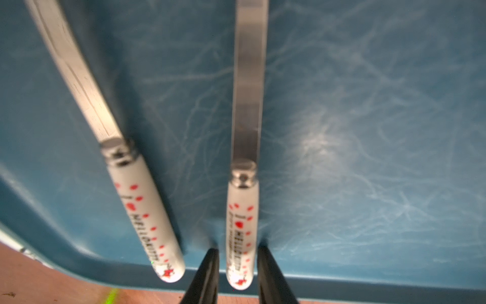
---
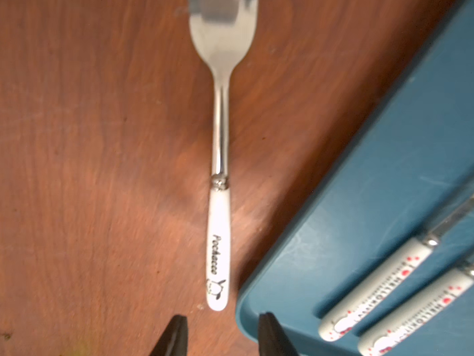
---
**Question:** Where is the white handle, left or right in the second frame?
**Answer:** Right.

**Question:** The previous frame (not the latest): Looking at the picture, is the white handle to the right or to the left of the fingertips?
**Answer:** Left.

